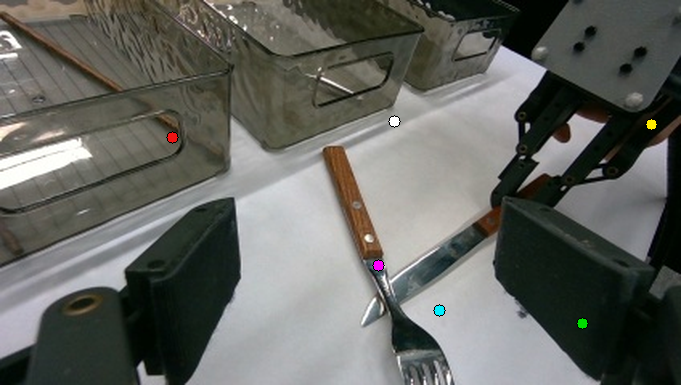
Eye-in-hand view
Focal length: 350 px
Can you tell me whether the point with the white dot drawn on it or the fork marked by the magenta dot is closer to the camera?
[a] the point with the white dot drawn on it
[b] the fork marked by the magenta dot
[b]
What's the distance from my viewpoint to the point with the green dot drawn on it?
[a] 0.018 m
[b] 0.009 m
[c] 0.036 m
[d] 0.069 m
[d]
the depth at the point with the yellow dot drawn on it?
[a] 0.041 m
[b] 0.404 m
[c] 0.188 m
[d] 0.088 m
[c]
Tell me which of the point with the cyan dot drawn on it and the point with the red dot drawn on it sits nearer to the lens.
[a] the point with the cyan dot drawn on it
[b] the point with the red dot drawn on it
[a]
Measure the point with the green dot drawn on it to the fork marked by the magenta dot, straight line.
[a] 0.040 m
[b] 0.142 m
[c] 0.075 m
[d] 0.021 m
[b]
